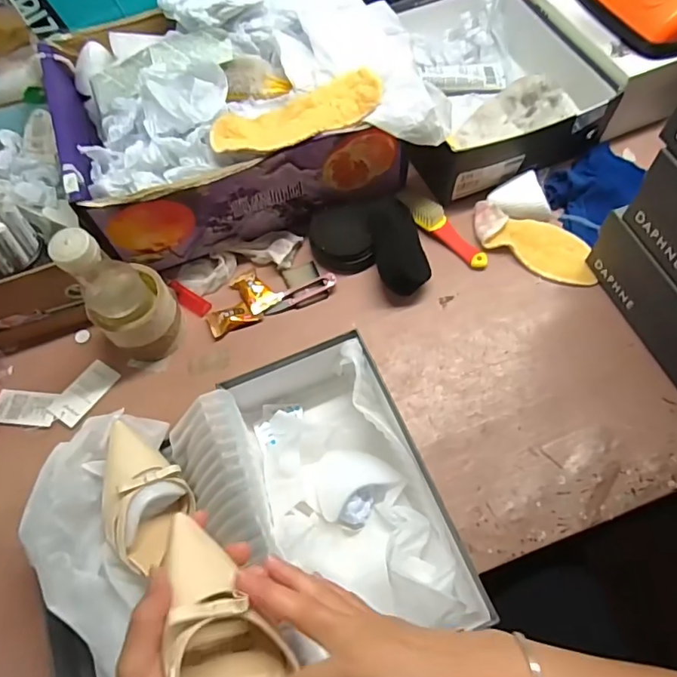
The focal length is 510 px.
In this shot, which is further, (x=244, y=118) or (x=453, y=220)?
(x=453, y=220)

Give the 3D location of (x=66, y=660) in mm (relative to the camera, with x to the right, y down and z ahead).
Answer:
(-236, 282, 444)

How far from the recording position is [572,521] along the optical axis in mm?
514

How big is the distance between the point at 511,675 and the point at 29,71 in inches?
33.47

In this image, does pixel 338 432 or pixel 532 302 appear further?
pixel 532 302

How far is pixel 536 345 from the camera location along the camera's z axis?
2.008 ft

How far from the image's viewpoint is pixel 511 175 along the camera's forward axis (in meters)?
0.695

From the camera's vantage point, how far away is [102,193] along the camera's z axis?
0.582 metres

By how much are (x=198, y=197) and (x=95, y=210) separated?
0.109 meters

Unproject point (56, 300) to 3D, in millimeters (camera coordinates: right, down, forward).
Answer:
(-337, -44, 624)

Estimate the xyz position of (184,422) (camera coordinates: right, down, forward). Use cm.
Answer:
(-15.6, 8.6, 52.1)

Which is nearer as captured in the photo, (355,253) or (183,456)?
(183,456)

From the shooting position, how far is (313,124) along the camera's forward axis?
58.8 cm

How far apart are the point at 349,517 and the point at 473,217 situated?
0.427 m

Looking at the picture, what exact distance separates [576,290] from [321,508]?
0.414 meters

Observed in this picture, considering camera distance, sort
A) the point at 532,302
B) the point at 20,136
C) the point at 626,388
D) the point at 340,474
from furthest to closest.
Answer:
the point at 20,136 > the point at 532,302 > the point at 626,388 > the point at 340,474

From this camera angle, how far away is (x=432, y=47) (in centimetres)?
79.9

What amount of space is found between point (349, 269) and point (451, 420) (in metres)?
0.235

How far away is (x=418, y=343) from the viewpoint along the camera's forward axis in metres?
0.620

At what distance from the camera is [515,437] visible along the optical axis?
22.06 inches

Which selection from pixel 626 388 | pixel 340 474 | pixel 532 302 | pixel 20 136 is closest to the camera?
pixel 340 474

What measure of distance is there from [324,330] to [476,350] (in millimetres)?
188

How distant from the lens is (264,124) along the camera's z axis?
0.603 meters
